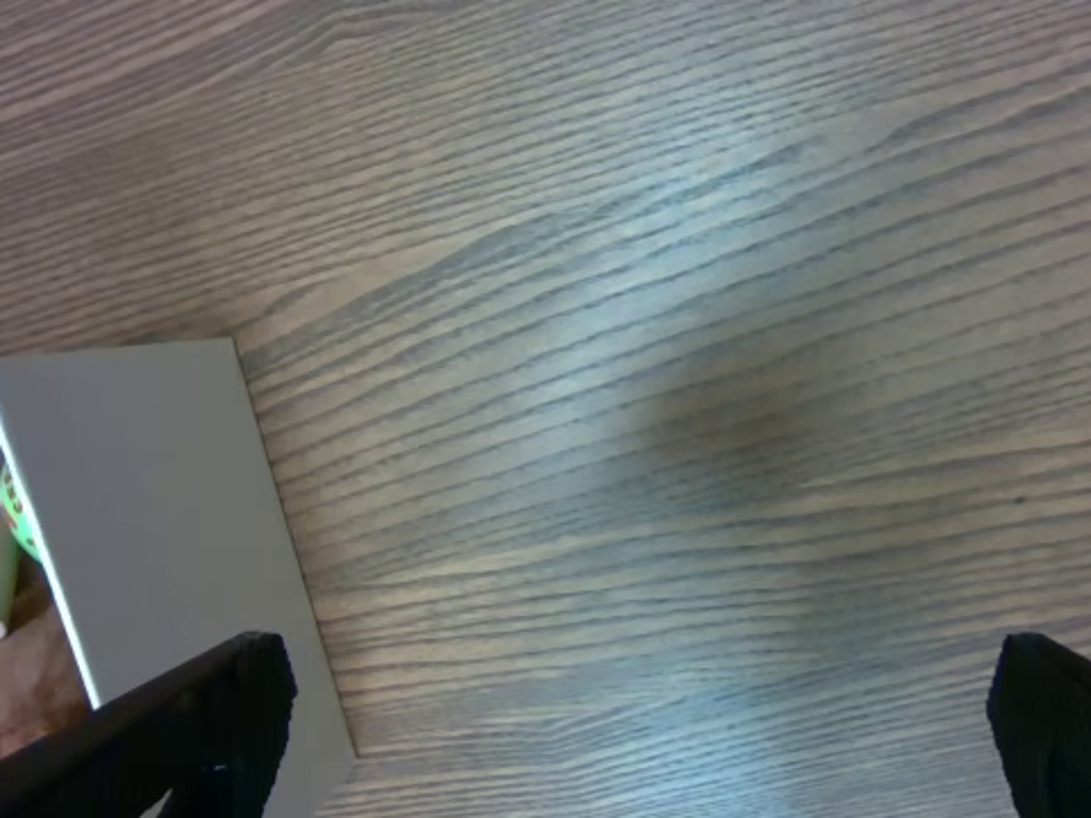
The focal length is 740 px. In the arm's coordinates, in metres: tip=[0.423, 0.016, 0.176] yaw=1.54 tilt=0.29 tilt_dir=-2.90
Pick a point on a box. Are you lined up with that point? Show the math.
Box: at (128, 435)
Where the gripper would land: (672, 428)
Gap right in the picture: about -0.167 m
Gap up in the picture: about 0.006 m
Picture right, in the arm's axes = (cos(yaw), sin(yaw)) = (cos(1.54), sin(1.54)) = (0.031, 1.000)
Picture up, in the arm's axes = (-sin(yaw), cos(yaw)) = (-1.000, 0.031)
Move = gap right * picture right + gap up * picture up = -0.167 * (0.031, 1.000) + 0.006 * (-1.000, 0.031) = (-0.011, -0.167) m
New position = tip + move = (0.423, 0.016) + (-0.011, -0.167) = (0.412, -0.151) m
Length of the move = sqrt((-0.011)^2 + (-0.167)^2) = 0.167 m
Lined up (within 0.02 m)? 0.167 >= 0.02, so no
